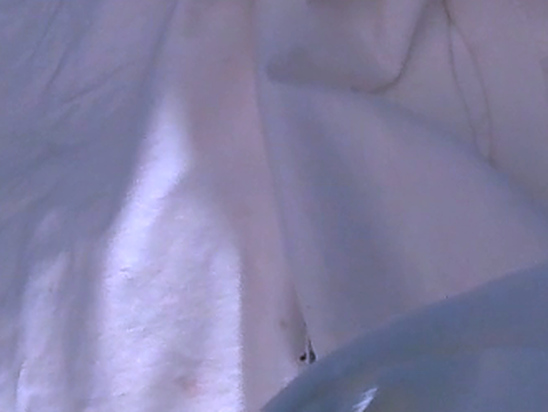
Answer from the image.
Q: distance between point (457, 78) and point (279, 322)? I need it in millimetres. 125 mm
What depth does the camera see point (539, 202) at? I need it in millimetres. 239 mm
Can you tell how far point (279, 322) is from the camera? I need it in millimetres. 274 mm
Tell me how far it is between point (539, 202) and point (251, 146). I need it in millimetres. 129 mm
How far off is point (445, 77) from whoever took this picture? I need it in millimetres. 266 mm
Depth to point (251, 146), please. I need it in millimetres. 302 mm
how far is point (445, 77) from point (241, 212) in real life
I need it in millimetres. 106 mm
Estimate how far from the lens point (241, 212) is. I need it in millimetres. 296 mm
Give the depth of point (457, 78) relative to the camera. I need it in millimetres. 264 mm
